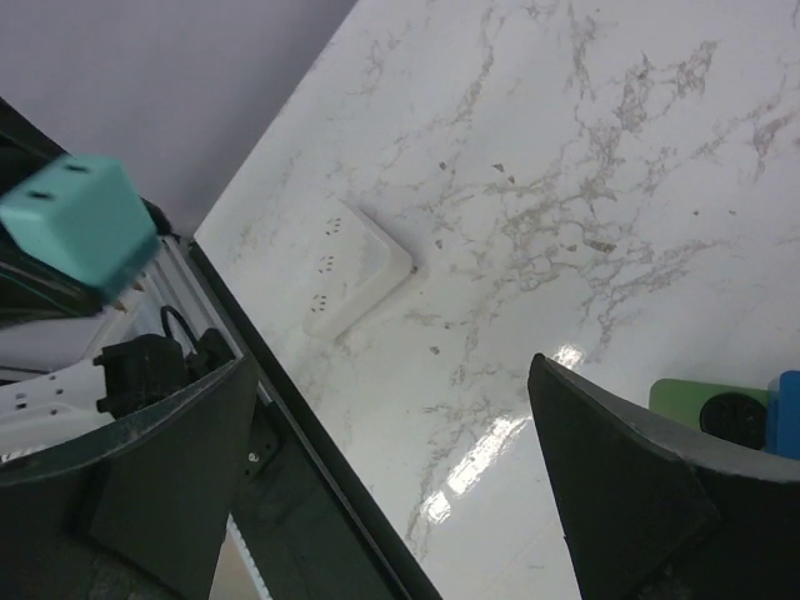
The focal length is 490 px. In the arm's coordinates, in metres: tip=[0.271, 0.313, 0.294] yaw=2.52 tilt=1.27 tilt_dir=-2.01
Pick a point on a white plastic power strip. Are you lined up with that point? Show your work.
White plastic power strip: pixel (356, 269)
Spot straight below the gripper: (581, 433)
Error right in the image ≈ -0.177 m
Error up in the image ≈ 0.159 m
Image right, in the arm's axes = (cos(yaw), sin(yaw)) = (cos(2.52), sin(2.52)) = (-0.813, 0.582)
Image up, in the arm's axes = (-sin(yaw), cos(yaw)) = (-0.582, -0.813)
Move = error right × image right + error up × image up = -0.177 × (-0.813, 0.582) + 0.159 × (-0.582, -0.813) = (0.051, -0.232) m
Goal = tip + move = (0.271, 0.313) + (0.051, -0.232) = (0.322, 0.081) m
Length of the move = √(0.051² + (-0.232)²) = 0.238 m
Lined up (within 0.02 m)? 0.238 ≥ 0.02, so no
